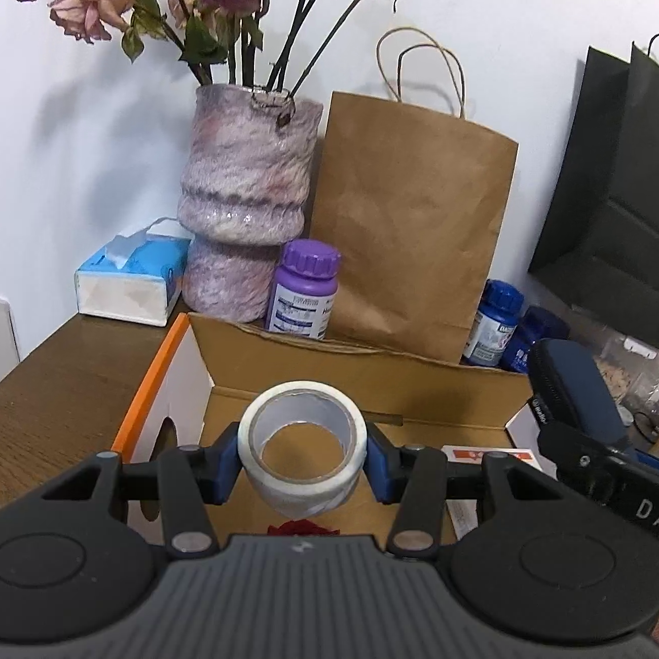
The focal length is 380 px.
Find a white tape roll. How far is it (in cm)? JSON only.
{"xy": [301, 401], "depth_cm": 15.0}
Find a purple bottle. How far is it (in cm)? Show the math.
Location: (304, 282)
Opposite edges: (273, 282), (335, 293)
Apparent span = sqrt((335 - 273)^2 + (293 - 282)^2) = 63 px
Actual span ≈ 6.1 cm
Distance from the camera = focal length * actual span / apparent span = 380 * 6.1 / 63 = 36.8 cm
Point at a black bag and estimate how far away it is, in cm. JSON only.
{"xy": [623, 250], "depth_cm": 29.0}
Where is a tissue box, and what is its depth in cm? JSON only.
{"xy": [141, 291], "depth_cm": 34.9}
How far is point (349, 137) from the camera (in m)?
0.35
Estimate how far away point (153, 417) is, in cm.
19.3
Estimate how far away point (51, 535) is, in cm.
5.1
